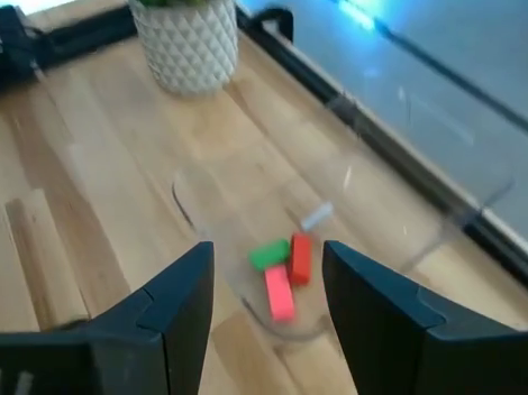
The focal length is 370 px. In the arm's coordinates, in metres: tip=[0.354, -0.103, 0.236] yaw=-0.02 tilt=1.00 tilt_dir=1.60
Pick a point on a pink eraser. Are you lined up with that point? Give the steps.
Pink eraser: pixel (274, 273)
Going straight down, the gripper lands at: (268, 390)
Error right in the image ≈ 0.011 m
Error up in the image ≈ 0.102 m
Image right, in the arm's axes = (cos(yaw), sin(yaw)) = (cos(-0.02), sin(-0.02)) = (1.000, -0.020)
Image up, in the arm's axes = (-sin(yaw), cos(yaw)) = (0.020, 1.000)
Move = error right × image right + error up × image up = 0.011 × (1.000, -0.020) + 0.102 × (0.020, 1.000) = (0.013, 0.102) m
Goal = tip + move = (0.354, -0.103) + (0.013, 0.102) = (0.367, -0.001) m
Distance to move = √(0.013² + 0.102²) = 0.103 m
Lined up (within 0.02 m)? 0.103 ≥ 0.02, so no
